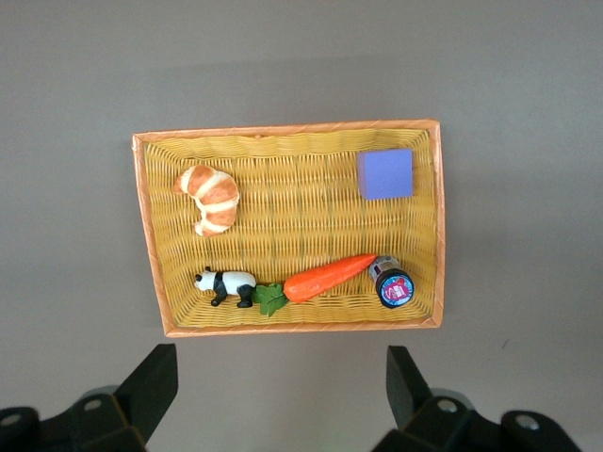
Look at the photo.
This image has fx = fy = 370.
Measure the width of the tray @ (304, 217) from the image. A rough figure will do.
about 11 inches
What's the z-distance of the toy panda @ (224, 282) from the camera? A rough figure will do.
about 21 inches
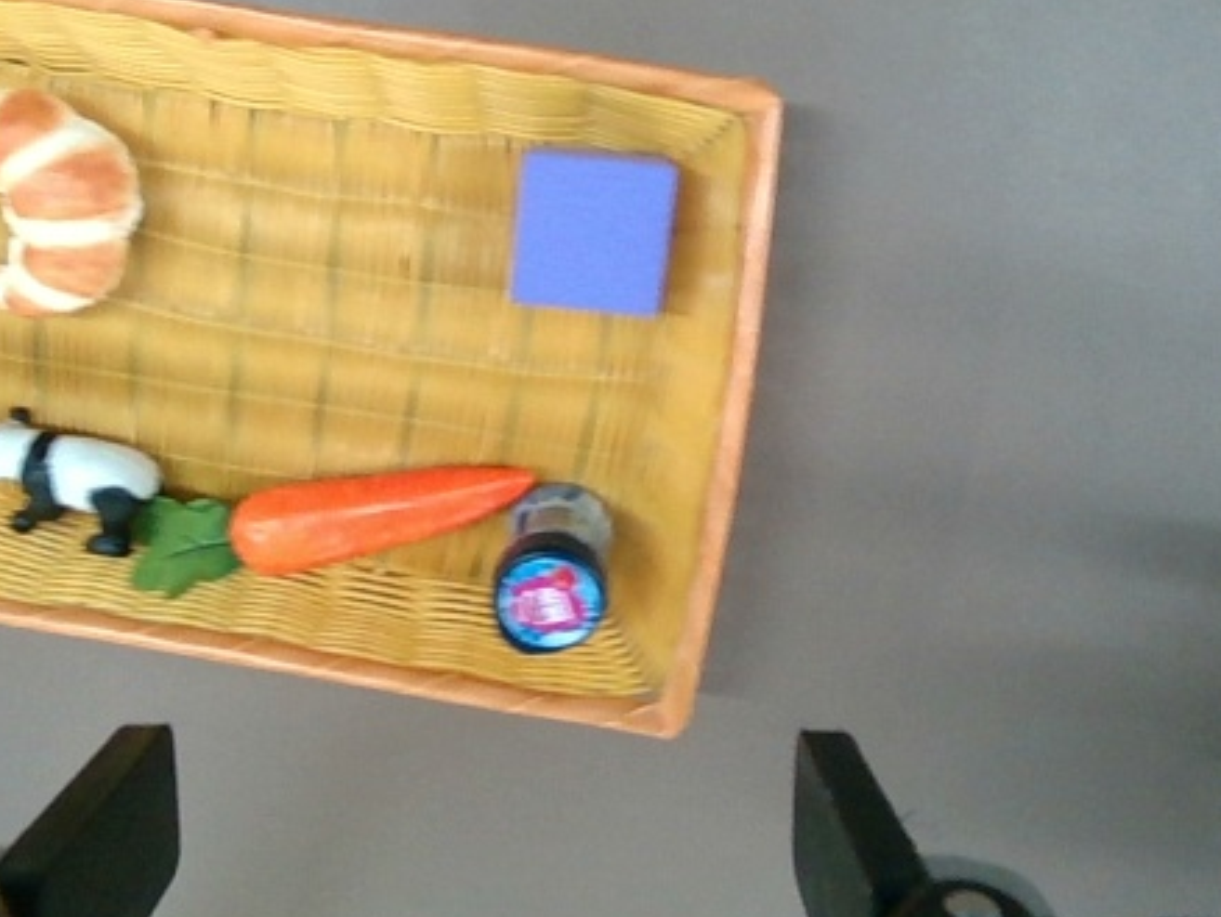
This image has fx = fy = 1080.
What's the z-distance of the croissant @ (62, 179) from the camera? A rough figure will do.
about 18 inches
